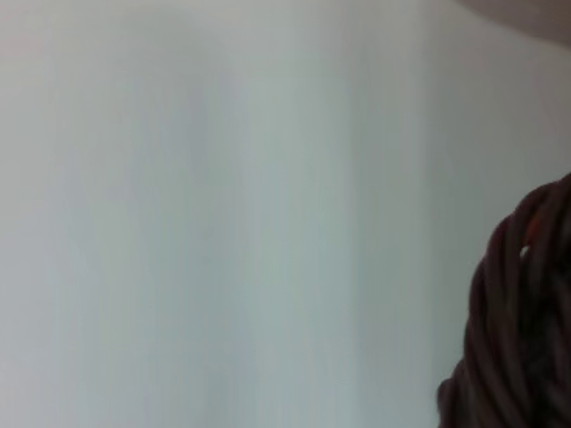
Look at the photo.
Q1. Are the camera and the surface at [123, 283] separated by more than 10 cm?
A1. yes

Q2. How far does the surface at [148, 312] lie from the point of view of this shot? Reply in plain English.
A2. I'd say 24.3 cm.

Q3. What's the 3D distance the surface at [484, 168] to the surface at [137, 205]? Reply in plain English.
A3. Just about 9.7 cm.

Q4. distance camera the surface at [33, 414]
Reply in plain English.
A4. About 23.4 cm.

Q5. Could you estimate how far the surface at [137, 76] is from the camera? Reply in plain English.
A5. 25.6 cm, roughly.

Q6. Range to the surface at [484, 168]? Reply in plain English.
A6. The camera is 26.6 cm from the surface at [484, 168].

Q7. What depth would a depth sensor at the camera report for the surface at [137, 205]? Reply in plain English.
A7. It's roughly 24.9 cm from the lens.

Q8. Tell me how far into the scene the surface at [366, 245] sits, measured from the camera. Reply in plain English.
A8. Approximately 25.6 cm.

